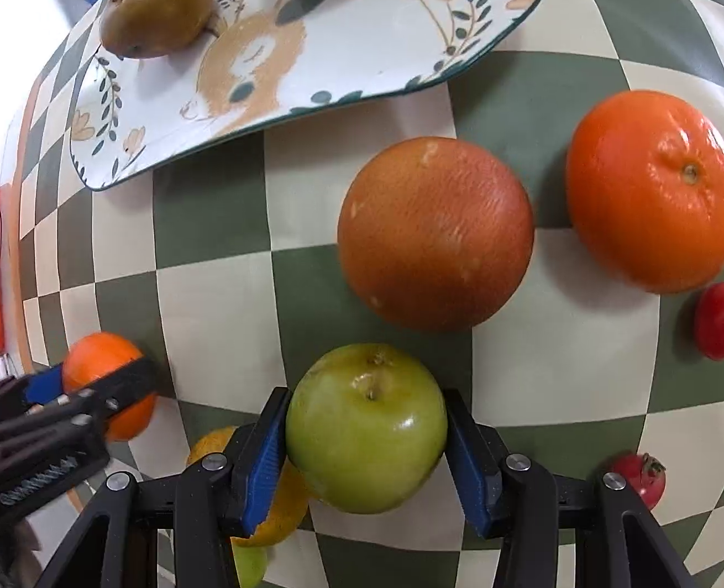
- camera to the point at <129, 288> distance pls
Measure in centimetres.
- 17.5 centimetres
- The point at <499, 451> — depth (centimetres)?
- 7.9 centimetres
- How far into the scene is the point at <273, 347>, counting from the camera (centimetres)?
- 14.6 centimetres
